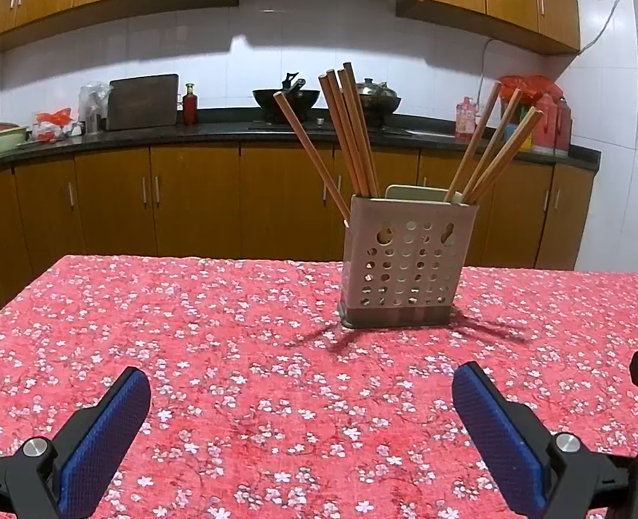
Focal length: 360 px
Query: Say which is more distant from the camera: the spot at pixel (463, 88) or the spot at pixel (128, 245). Answer in a sentence.
Result: The spot at pixel (463, 88) is deeper.
Query: What's the depth to the spot at pixel (504, 100)? A rough figure will do. Tell me briefly.
Result: Roughly 188 cm from the viewpoint.
Query: At what distance from the camera does the spot at pixel (578, 192) appear? A rough figure will do. Tell me briefly.
Result: Maybe 164 cm.
Query: Quick one: depth of the spot at pixel (580, 340)? A rough figure will do. Answer in a sentence.
Result: The spot at pixel (580, 340) sits about 37 cm away.
Query: Where along the depth axis is the spot at pixel (560, 73), counting from the camera? A rough figure will do. Tell me briefly.
Result: Close to 174 cm.
Query: i need the depth for the spot at pixel (565, 210)
A rough figure will do. Answer in a sentence.
Result: I'd say 166 cm.
Query: how far away is the spot at pixel (578, 192) from the spot at pixel (560, 73)
A rough figure will do. Tell me briefly.
Result: Best guess: 84 cm.
